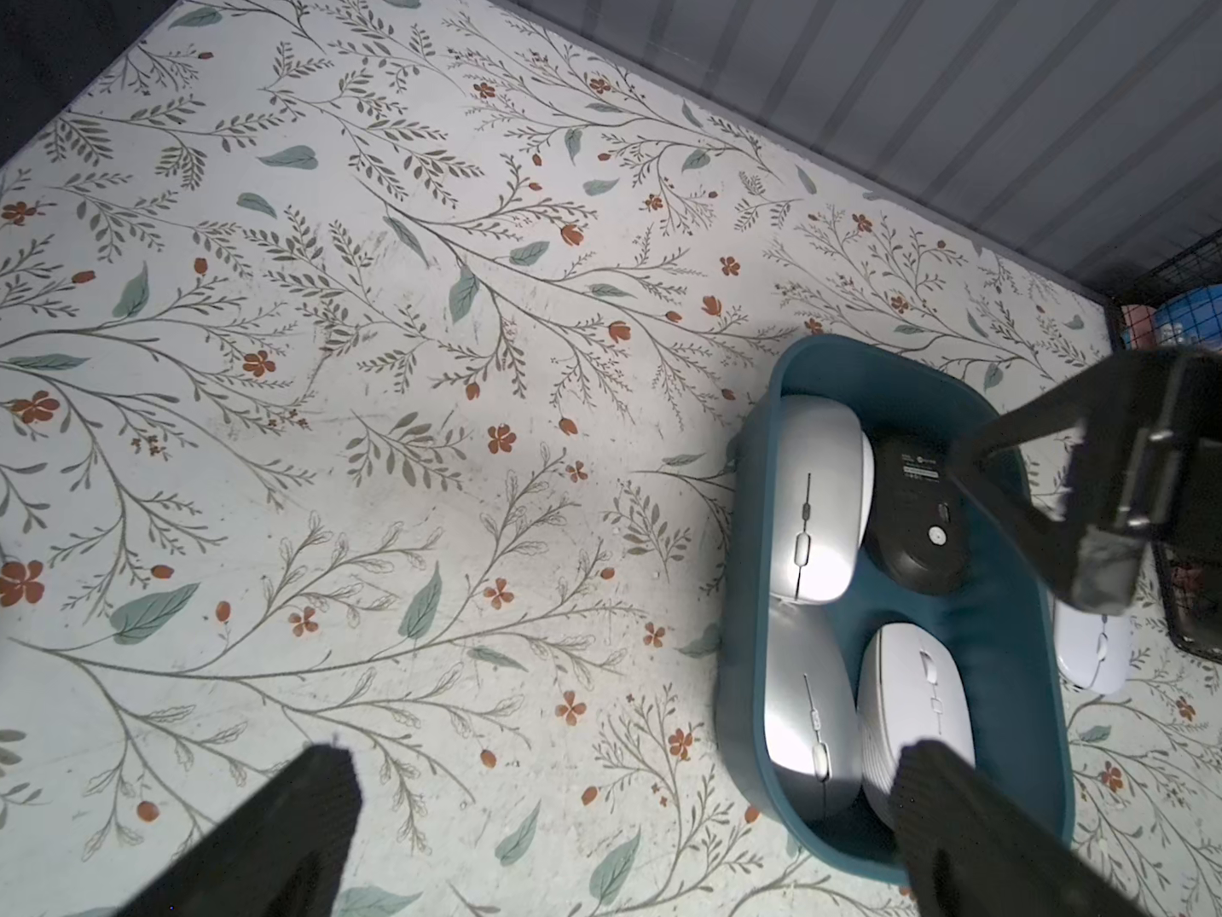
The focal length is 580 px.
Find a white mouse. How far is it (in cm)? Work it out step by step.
Location: (825, 455)
Edge pixels: (819, 603), (826, 398)
Size in pixels = √((826 − 819)² + (603 − 398)²) = 205 px
Physical size ≈ 10.5 cm
Distance = focal length × physical size / size in pixels = 580 × 10.5 / 205 = 29.7 cm
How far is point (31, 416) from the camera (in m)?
0.259
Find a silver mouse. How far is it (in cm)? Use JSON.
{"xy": [814, 739], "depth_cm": 27.8}
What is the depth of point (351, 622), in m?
0.265
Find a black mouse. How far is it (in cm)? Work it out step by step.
Location: (917, 540)
Edge pixels: (912, 589), (926, 442)
Size in pixels = √((926 − 912)² + (589 − 442)²) = 148 px
Physical size ≈ 8.8 cm
Distance = focal length × physical size / size in pixels = 580 × 8.8 / 148 = 34.5 cm
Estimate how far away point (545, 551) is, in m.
0.301
